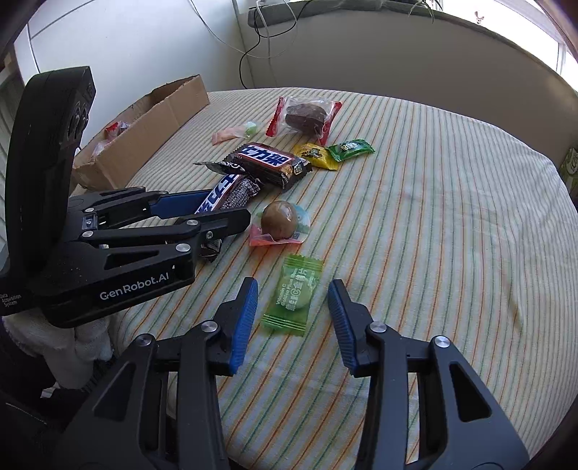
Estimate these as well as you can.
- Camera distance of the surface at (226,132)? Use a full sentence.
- The distance between the camera and the surface at (226,132) comes out to 251 millimeters.
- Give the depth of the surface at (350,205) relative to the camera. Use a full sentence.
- The surface at (350,205) appears at a camera distance of 163 millimeters.
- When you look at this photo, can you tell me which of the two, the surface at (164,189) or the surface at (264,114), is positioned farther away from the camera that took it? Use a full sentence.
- Comparing the surface at (164,189) with the surface at (264,114), the object at greater depth is the surface at (264,114).
